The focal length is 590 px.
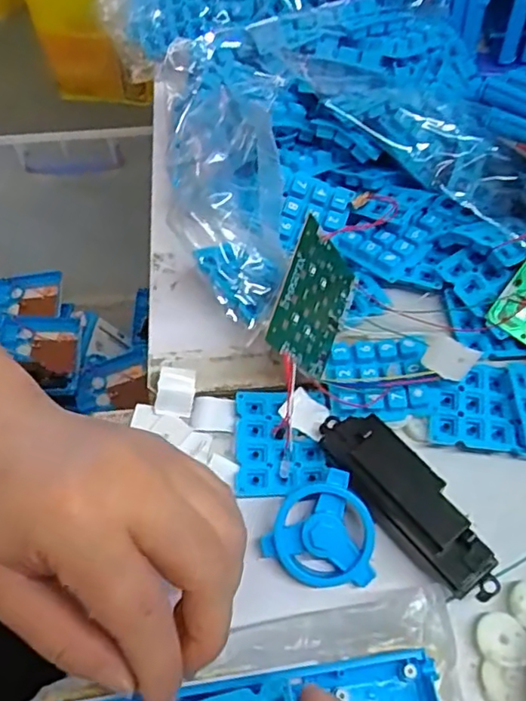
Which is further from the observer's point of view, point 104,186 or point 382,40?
point 104,186

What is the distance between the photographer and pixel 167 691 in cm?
20.5

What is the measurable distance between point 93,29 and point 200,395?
1.30 metres

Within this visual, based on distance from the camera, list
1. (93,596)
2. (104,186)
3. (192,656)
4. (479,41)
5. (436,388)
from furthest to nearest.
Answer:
(104,186) > (479,41) > (436,388) > (192,656) > (93,596)

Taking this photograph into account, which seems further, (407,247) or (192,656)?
(407,247)

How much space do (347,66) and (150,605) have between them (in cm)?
33.7

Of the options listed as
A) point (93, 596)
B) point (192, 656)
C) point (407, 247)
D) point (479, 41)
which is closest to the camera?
point (93, 596)

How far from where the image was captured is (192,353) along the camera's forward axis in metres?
0.35

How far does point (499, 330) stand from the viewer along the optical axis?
339 millimetres

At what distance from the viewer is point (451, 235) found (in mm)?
361

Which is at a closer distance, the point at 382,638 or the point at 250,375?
the point at 382,638

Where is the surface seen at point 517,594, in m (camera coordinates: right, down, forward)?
(0.121, 0.116, 0.286)

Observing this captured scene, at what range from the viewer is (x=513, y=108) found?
0.36 m

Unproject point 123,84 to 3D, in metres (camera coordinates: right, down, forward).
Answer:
(-0.374, -0.712, 1.567)

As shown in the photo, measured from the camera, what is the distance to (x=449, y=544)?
0.875 feet

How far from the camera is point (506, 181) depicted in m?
0.35

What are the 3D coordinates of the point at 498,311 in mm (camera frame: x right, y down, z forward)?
(134, -23, 340)

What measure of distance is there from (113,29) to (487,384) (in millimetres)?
436

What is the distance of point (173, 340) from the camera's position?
360mm

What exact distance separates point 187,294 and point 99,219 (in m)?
0.85

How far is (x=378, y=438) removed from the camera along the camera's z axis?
0.31m

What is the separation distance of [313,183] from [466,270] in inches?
4.34

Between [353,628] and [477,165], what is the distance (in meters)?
0.27
